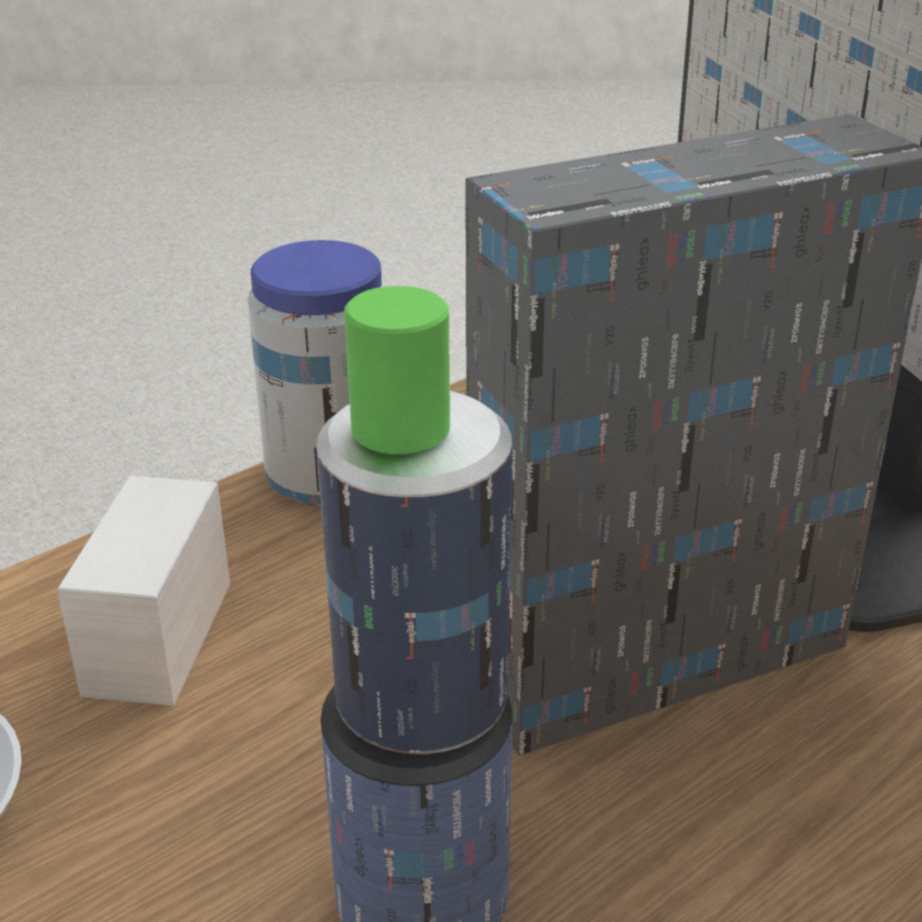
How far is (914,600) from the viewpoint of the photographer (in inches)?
28.41

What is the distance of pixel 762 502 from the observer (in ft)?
2.03

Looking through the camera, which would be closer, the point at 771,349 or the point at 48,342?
the point at 771,349

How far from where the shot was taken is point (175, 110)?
140.07 inches

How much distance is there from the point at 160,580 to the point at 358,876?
191 mm

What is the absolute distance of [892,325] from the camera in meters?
0.60

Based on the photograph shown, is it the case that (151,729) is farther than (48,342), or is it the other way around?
(48,342)

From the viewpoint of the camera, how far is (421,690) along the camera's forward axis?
0.47 metres

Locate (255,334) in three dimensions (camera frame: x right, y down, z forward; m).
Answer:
(-0.119, -0.073, 0.769)

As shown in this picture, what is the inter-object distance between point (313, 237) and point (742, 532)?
2.31 metres

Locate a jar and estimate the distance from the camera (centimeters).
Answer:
(302, 351), 75.4 centimeters

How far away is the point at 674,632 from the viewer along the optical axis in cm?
64.0

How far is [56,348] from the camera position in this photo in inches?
94.94

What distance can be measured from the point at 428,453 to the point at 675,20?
11.554 ft

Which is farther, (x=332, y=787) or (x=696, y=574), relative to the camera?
(x=696, y=574)

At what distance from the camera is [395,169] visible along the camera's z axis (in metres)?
3.17

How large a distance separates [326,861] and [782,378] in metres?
0.29

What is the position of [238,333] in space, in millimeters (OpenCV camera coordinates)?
(-412, -236, 2457)
